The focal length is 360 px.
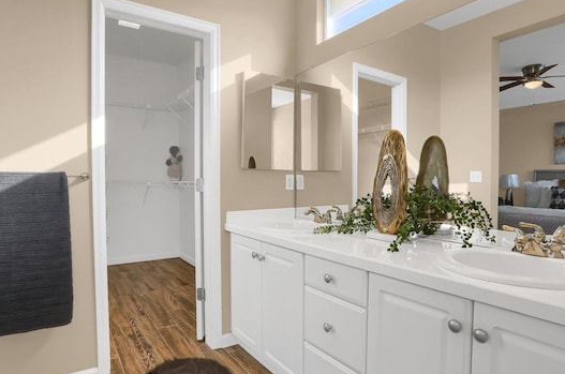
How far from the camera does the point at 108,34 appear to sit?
3.75m

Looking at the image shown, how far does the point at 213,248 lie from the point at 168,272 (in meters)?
2.14

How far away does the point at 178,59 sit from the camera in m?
4.61

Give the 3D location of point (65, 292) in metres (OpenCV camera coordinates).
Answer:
(-1.11, 0.54, 1.84)

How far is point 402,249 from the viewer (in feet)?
5.02

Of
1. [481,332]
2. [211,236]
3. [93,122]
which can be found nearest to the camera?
[481,332]

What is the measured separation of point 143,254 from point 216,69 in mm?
3250

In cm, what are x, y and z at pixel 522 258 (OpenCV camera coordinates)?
(87, 26, 131)

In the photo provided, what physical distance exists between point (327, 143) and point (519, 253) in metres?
1.37

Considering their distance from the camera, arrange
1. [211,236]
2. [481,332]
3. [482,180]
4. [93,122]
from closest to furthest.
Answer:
[481,332], [482,180], [93,122], [211,236]

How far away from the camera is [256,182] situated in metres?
2.53

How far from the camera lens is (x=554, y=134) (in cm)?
136

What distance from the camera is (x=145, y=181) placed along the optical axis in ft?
15.4

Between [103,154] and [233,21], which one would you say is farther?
[233,21]

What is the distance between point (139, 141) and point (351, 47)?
333 cm

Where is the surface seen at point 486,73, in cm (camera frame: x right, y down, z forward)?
(89, -50, 157)

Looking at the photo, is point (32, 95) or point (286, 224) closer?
point (32, 95)

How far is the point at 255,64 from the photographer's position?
8.24 ft

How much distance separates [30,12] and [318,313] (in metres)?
2.02

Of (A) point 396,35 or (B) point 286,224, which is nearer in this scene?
(A) point 396,35

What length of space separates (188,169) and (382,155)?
3.37 m

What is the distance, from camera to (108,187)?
448 cm

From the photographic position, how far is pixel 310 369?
65.4 inches
